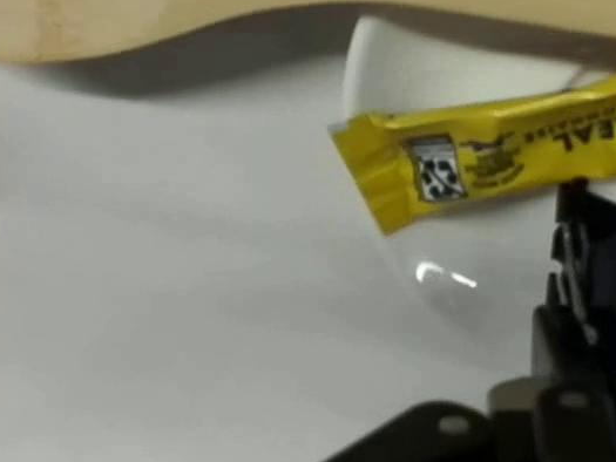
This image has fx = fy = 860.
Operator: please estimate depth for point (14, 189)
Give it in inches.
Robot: 10 inches
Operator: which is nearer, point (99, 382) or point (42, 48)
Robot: point (42, 48)
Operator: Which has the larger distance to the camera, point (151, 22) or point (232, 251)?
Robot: point (232, 251)
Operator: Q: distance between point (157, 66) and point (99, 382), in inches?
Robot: 5 inches
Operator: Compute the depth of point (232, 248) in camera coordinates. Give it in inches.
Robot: 9 inches
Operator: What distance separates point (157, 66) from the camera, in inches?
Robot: 8 inches
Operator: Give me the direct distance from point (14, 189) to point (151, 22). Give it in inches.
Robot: 4 inches
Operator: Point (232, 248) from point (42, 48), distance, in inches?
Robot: 3 inches
